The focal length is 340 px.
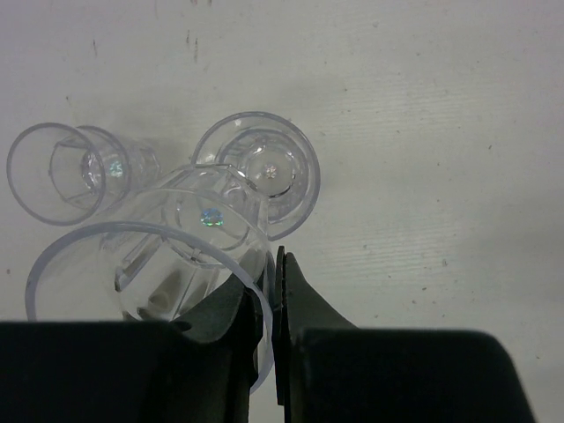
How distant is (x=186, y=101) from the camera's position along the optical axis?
0.990ft

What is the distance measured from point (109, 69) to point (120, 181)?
12.2cm

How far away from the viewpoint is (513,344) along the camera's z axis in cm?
31.4

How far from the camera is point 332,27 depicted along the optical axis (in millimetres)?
280

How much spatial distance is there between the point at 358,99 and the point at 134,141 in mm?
204

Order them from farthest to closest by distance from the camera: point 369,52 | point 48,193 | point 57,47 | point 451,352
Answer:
1. point 57,47
2. point 369,52
3. point 48,193
4. point 451,352

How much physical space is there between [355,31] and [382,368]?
299 millimetres

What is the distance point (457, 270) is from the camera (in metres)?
0.307

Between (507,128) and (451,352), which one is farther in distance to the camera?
(507,128)

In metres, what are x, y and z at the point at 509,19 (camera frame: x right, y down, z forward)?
(0.175, -0.153, 0.268)

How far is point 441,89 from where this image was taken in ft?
0.923

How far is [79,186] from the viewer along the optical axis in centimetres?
25.6

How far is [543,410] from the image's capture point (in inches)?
12.69

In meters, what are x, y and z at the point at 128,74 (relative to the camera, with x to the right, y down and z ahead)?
(-0.142, -0.124, 0.302)

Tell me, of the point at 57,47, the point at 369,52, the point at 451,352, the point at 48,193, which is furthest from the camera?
the point at 57,47

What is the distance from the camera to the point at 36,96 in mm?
314

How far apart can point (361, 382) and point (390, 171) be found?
0.279m

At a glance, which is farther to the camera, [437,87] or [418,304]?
[418,304]

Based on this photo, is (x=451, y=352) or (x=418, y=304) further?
(x=418, y=304)

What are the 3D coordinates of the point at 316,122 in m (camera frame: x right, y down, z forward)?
(0.025, -0.078, 0.295)

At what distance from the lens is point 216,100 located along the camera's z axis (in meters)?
0.299

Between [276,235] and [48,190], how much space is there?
18.1cm

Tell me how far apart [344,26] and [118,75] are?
0.658 ft
